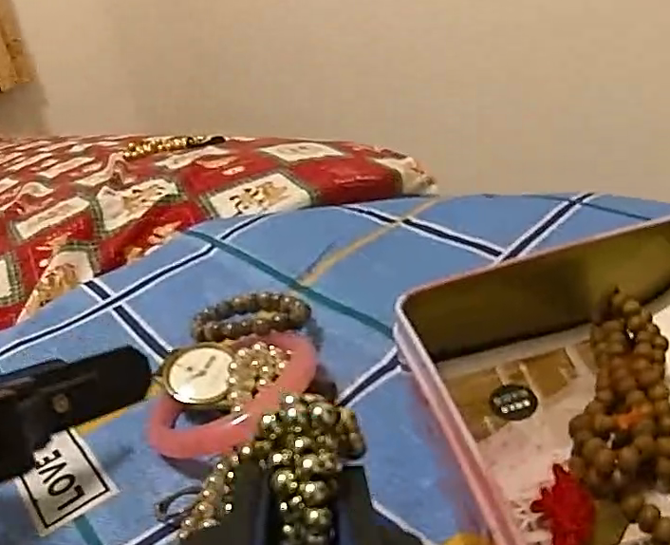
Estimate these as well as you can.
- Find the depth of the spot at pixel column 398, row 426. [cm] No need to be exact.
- 22 centimeters
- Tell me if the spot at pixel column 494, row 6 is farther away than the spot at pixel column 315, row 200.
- yep
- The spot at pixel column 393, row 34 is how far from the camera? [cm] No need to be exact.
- 139 centimeters
